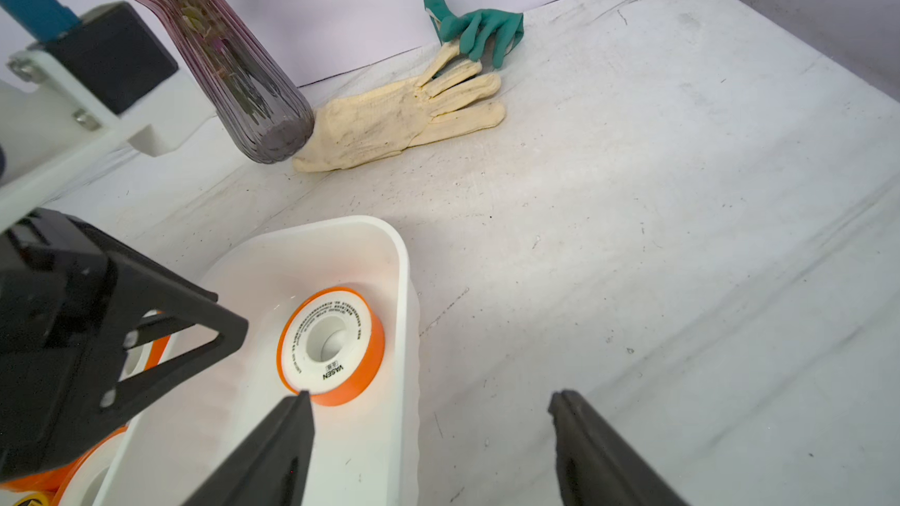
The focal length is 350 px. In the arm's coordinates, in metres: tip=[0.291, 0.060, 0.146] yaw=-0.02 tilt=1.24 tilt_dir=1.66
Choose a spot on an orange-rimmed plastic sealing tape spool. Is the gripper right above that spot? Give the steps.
Orange-rimmed plastic sealing tape spool: at (329, 352)
Spot straight below the gripper: (501, 489)
Offset right in the picture ≈ -0.106 m
Offset up in the picture ≈ 0.073 m
Picture right, in the arm's axes = (cos(yaw), sin(yaw)) = (cos(-0.02), sin(-0.02)) = (1.000, -0.020)
Picture up, in the arm's axes = (-sin(yaw), cos(yaw)) = (0.020, 1.000)
Move = offset right * picture right + offset up * picture up = -0.106 * (1.000, -0.020) + 0.073 * (0.020, 1.000) = (-0.105, 0.075) m
New position = tip + move = (0.291, 0.060) + (-0.105, 0.075) = (0.186, 0.135) m
Distance to move = sqrt((-0.105)^2 + 0.075^2) = 0.129 m
Lined up (within 0.02 m)? 0.129 >= 0.02, so no
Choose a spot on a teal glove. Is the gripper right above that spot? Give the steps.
Teal glove: at (482, 22)
Spot straight below the gripper: (501, 489)
Offset right in the picture ≈ 0.043 m (as if seen from straight overhead; perspective puts the point's pixel left of the landing spot)
Offset up in the picture ≈ 0.402 m
Picture right, in the arm's axes = (cos(yaw), sin(yaw)) = (cos(-0.02), sin(-0.02)) = (1.000, -0.020)
Picture up, in the arm's axes = (-sin(yaw), cos(yaw)) = (0.020, 1.000)
Move = offset right * picture right + offset up * picture up = 0.043 * (1.000, -0.020) + 0.402 * (0.020, 1.000) = (0.051, 0.401) m
New position = tip + move = (0.291, 0.060) + (0.051, 0.401) = (0.342, 0.461) m
Distance to move = sqrt(0.051^2 + 0.401^2) = 0.404 m
Lined up (within 0.02 m)? 0.404 >= 0.02, so no
